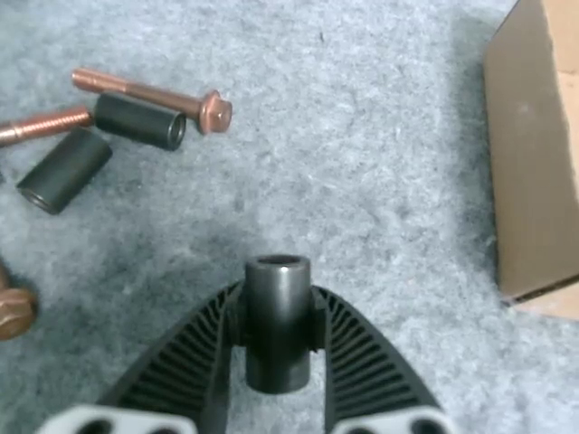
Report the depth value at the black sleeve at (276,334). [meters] Roughly 0.113 m
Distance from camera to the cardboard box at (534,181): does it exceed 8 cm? Yep
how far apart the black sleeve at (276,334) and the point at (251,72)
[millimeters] Roughly 143 mm
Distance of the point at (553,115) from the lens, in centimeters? Roughly 15.5 cm
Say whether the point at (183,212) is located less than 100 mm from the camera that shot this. Nope
